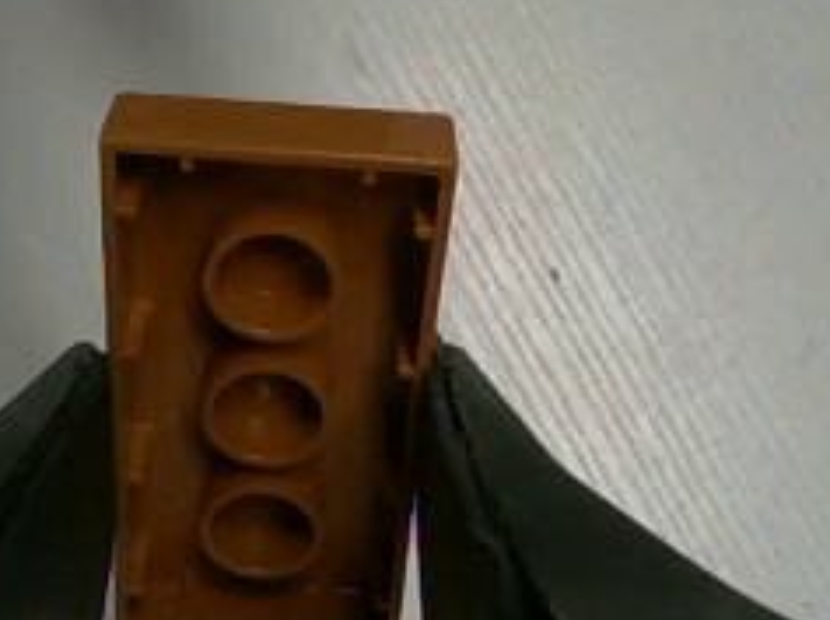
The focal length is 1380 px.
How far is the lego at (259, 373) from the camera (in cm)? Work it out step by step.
Real span ≈ 3.0 cm
Edge pixels: (110, 365), (418, 383)
Span in pixels = √((418 - 110)² + (383 - 365)²) = 309 px
Depth = focal length · real span / span in pixels = 1380 · 3.0 / 309 = 13.4 cm
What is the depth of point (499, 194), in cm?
35.5
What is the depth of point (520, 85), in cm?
36.2
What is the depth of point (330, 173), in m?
0.128
